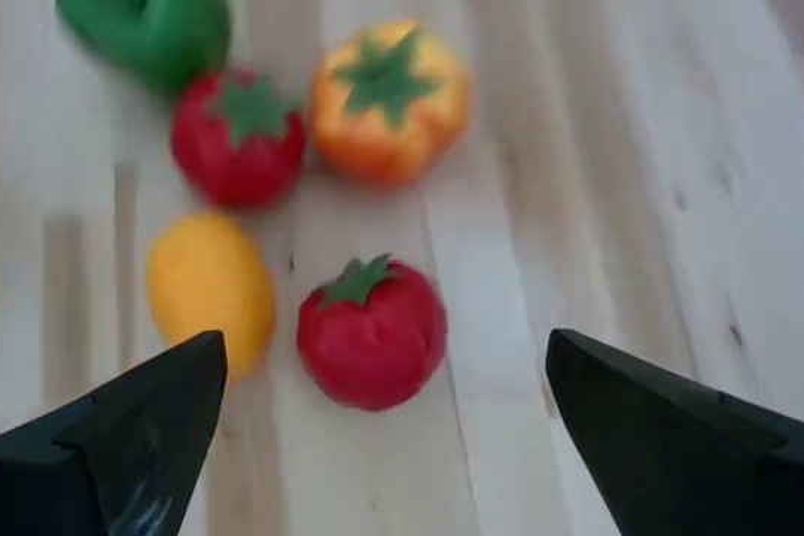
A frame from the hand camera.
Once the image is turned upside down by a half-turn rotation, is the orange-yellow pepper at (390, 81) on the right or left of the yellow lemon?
left
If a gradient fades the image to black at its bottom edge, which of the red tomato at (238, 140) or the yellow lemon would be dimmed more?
the yellow lemon
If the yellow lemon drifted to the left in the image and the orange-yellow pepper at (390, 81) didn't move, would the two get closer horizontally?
no
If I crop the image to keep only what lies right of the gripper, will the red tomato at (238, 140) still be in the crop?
no
